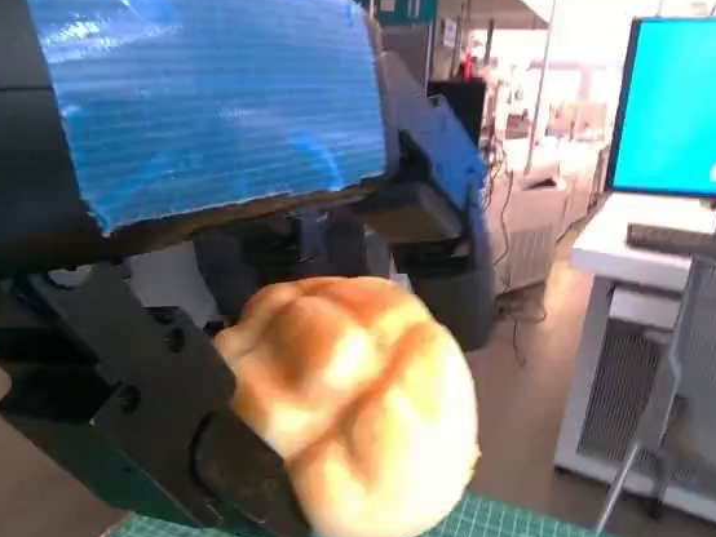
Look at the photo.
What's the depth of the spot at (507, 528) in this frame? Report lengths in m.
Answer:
About 0.375 m from the camera.
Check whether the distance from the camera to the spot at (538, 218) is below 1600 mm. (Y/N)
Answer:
N
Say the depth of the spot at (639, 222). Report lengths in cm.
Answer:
Approximately 115.2 cm.
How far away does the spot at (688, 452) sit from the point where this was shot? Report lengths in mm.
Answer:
Maybe 848 mm.
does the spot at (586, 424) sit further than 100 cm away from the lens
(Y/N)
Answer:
Y
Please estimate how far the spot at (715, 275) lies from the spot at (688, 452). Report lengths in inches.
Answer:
Around 12.9 in.
